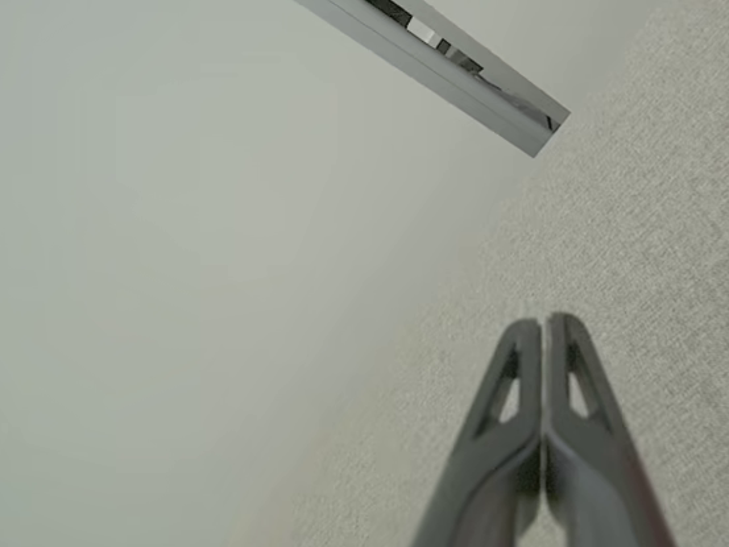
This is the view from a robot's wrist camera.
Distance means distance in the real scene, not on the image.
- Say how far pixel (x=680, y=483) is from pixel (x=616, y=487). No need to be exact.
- 0.12 m
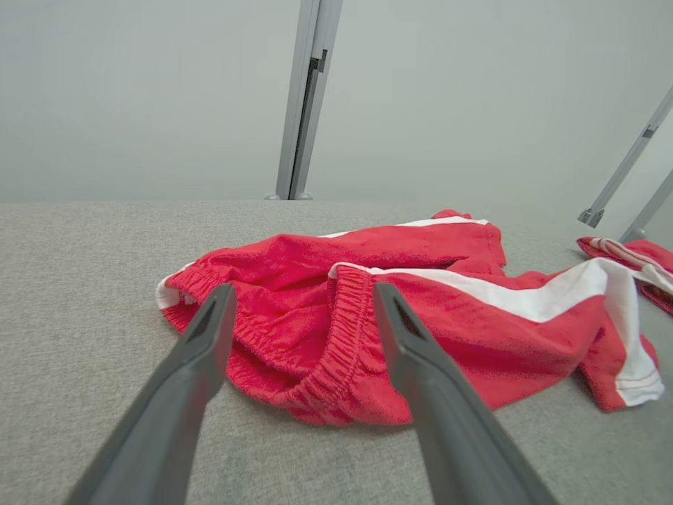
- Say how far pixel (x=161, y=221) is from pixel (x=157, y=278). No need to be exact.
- 0.09 m
